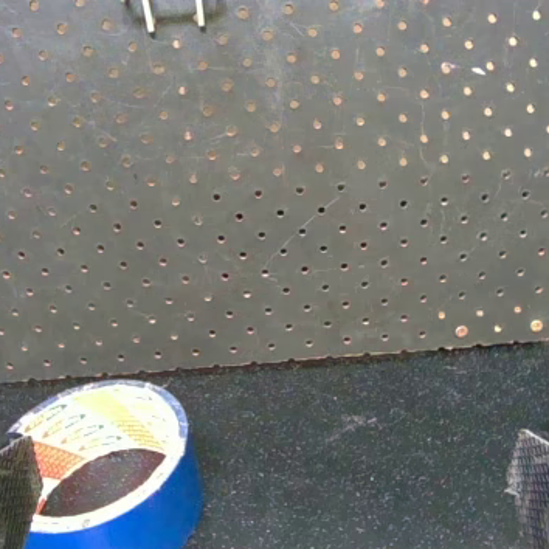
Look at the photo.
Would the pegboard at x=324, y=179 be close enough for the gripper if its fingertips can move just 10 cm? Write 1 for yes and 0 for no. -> 0
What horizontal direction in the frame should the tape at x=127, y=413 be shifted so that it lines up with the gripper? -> right
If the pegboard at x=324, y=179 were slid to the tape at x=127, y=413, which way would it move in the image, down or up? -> down
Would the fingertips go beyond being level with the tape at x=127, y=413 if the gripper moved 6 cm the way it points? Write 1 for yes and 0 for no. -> 0
